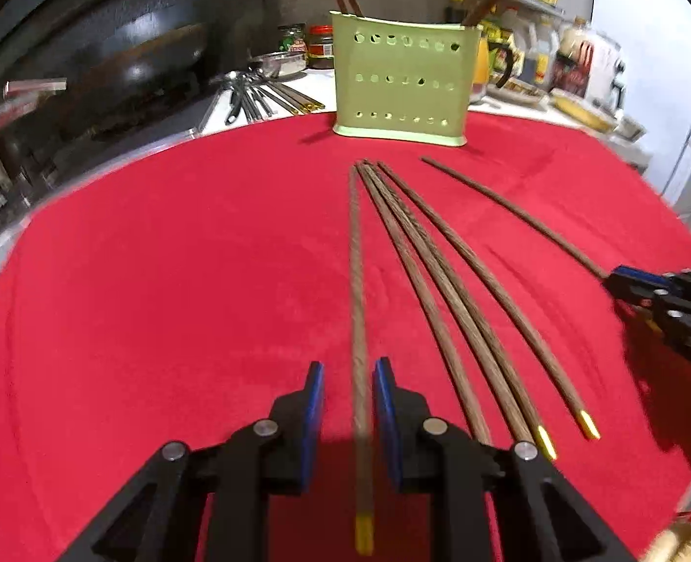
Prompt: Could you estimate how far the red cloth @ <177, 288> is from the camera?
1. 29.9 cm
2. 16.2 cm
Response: 2.

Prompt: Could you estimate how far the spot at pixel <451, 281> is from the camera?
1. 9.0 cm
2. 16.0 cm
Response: 2.

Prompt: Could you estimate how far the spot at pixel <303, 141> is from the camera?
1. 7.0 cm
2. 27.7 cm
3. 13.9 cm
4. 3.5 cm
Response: 2.

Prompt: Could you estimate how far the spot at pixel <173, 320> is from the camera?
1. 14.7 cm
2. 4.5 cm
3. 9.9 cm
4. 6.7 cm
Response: 1.

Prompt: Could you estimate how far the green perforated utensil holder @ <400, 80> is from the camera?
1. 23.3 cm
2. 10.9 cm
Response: 1.

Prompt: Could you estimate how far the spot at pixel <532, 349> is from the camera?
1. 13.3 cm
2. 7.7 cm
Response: 1.

